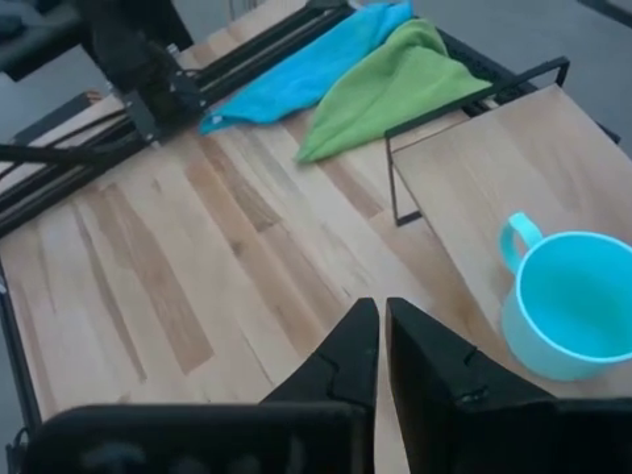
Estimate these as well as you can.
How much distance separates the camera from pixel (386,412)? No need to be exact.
Relative to the camera, pixel (386,412) sits at a depth of 47 centimeters.
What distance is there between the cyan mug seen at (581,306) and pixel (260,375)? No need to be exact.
A string stretched from the cyan mug seen at (581,306) to pixel (260,375) would measure 37 centimeters.
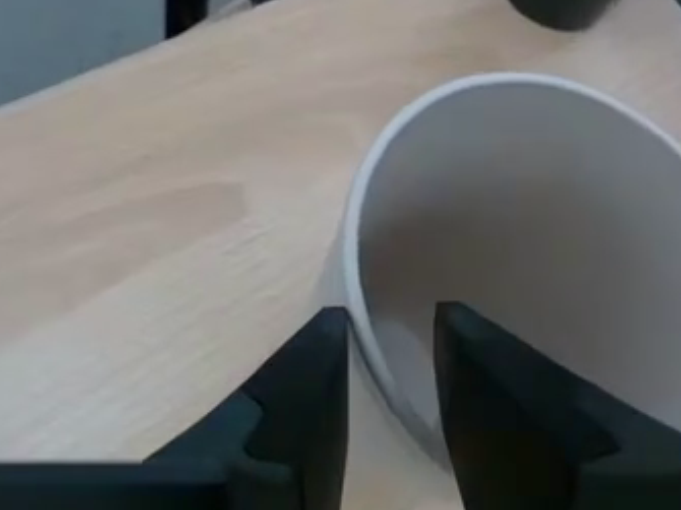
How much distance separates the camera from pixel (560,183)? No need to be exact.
Relative to the camera, pixel (560,183) sits at a depth of 16 centimeters.
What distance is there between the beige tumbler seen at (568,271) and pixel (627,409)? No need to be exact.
A string stretched from the beige tumbler seen at (568,271) to pixel (627,409) would measure 10 centimeters.
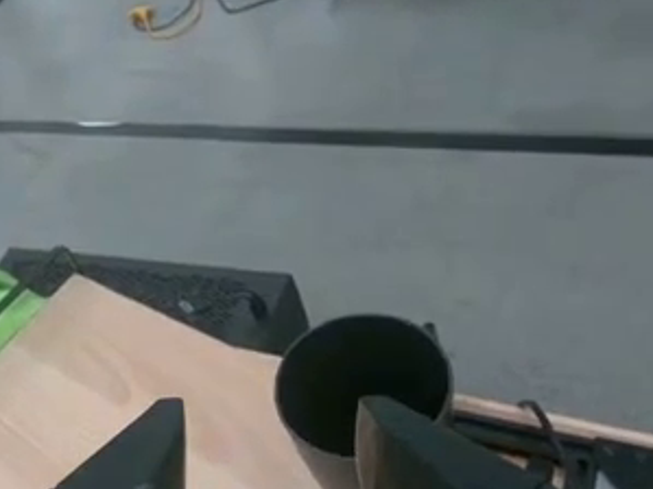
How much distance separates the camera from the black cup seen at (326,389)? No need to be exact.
Relative to the camera, the black cup seen at (326,389) sits at a depth of 35 centimeters.
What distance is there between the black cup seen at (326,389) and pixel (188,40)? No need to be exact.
A string stretched from the black cup seen at (326,389) to pixel (188,40) would measure 290 centimeters.
